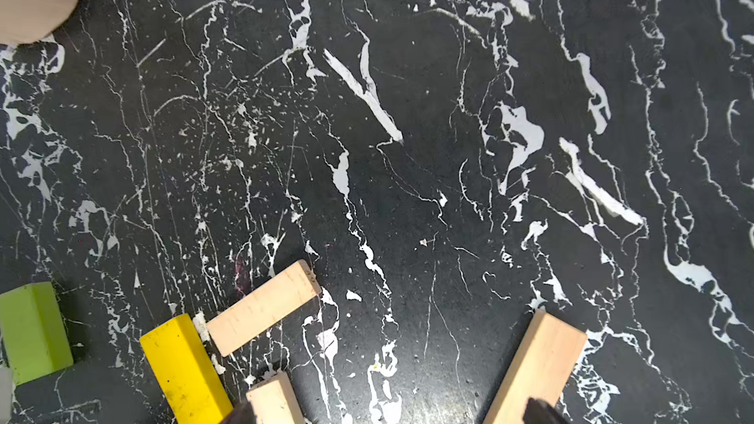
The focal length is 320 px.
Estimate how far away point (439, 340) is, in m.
0.22
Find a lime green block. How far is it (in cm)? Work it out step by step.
Position in the image: (36, 345)
Edges: (20, 286), (45, 375)
Span in the image = √((45 - 20)² + (375 - 286)²) = 92 px
Physical span ≈ 6.0 cm
Depth = focal length · physical span / span in the image = 320 · 6.0 / 92 = 20.9 cm
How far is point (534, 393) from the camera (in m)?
0.20
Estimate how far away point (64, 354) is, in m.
0.23
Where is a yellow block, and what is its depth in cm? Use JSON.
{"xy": [181, 365], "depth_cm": 21.8}
